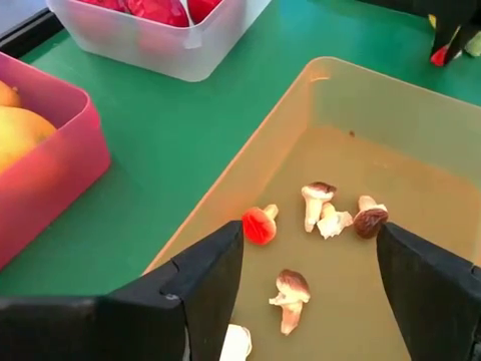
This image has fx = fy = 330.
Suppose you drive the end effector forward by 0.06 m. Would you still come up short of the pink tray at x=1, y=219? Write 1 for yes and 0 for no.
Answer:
1
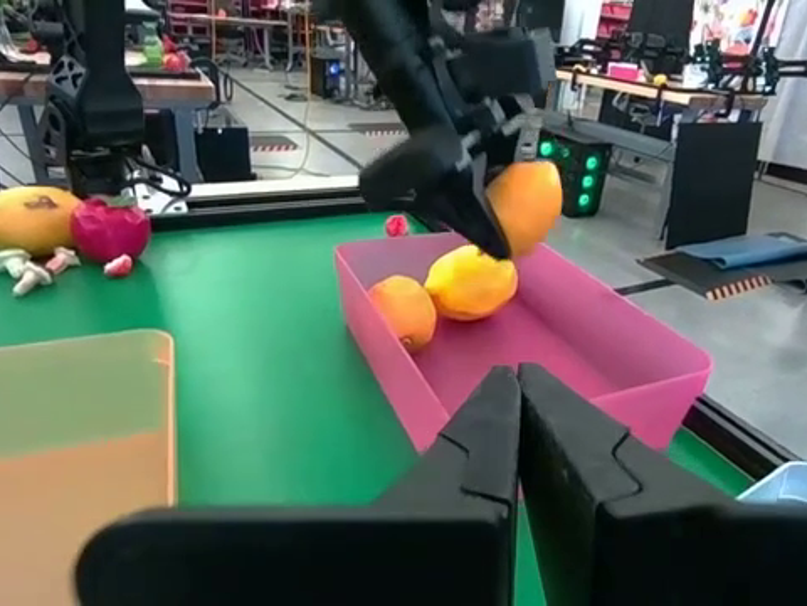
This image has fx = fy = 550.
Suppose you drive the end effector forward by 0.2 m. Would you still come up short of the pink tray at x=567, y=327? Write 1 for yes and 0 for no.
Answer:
1
